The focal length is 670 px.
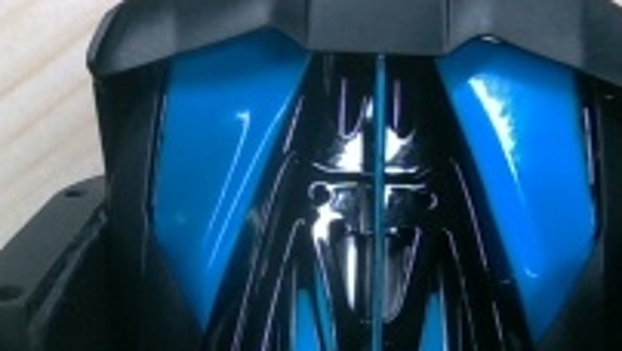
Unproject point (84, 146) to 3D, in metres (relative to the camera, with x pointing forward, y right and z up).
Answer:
(0.150, -0.051, 0.007)

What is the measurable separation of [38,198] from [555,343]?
113mm

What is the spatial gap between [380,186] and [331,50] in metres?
0.017

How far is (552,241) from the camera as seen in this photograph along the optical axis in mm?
76

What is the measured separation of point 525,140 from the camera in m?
0.077

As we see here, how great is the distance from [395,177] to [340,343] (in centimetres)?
2.0

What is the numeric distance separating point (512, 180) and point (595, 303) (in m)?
0.016

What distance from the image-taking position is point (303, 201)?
79 mm

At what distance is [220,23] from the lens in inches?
3.06

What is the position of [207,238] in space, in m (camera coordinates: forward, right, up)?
(0.077, -0.012, -0.007)

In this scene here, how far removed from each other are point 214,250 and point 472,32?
0.127ft

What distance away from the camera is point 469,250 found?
3.06 inches

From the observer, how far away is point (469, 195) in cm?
7.8

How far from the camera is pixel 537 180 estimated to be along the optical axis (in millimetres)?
77

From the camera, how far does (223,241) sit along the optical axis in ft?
0.251

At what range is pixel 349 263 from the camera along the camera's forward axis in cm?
7.7

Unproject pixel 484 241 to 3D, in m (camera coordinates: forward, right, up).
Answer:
(0.077, 0.020, -0.008)
